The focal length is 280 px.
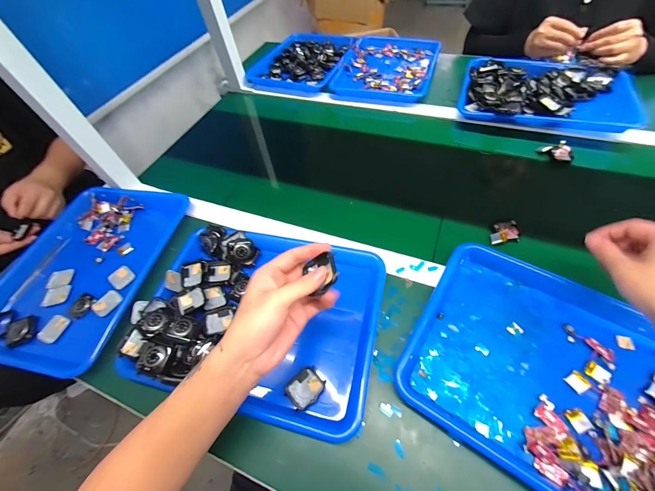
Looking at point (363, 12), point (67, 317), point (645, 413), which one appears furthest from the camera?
point (363, 12)

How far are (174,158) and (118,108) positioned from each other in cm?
61.2

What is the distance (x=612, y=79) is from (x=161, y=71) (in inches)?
57.49

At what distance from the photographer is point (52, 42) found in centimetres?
69.9

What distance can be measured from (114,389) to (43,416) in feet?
3.195

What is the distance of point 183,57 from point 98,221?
3.514 feet

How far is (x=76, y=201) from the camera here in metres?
0.561

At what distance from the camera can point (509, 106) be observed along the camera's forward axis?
59.0 cm

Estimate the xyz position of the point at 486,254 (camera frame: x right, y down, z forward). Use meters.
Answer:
(0.236, 0.014, 0.419)

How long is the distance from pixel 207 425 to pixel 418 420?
0.234m

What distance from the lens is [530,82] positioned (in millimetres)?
614

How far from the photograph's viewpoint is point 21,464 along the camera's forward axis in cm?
94.3

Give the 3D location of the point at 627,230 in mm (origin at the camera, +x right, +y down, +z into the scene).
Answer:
(331, -16, 312)

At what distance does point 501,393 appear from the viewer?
336 mm

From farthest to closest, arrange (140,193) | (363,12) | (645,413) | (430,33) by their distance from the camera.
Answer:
(430,33) → (363,12) → (140,193) → (645,413)

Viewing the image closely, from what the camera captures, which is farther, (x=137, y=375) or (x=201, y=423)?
(x=137, y=375)

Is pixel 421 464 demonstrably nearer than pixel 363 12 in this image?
Yes

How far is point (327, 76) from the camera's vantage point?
0.761 m

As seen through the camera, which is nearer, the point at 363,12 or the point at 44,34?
the point at 44,34

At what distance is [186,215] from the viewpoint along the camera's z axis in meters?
0.538

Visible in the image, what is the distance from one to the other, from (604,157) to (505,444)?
0.589m

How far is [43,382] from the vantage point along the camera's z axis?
68.9 cm

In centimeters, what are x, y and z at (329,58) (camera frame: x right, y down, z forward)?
(0.6, -54.2, 81.6)
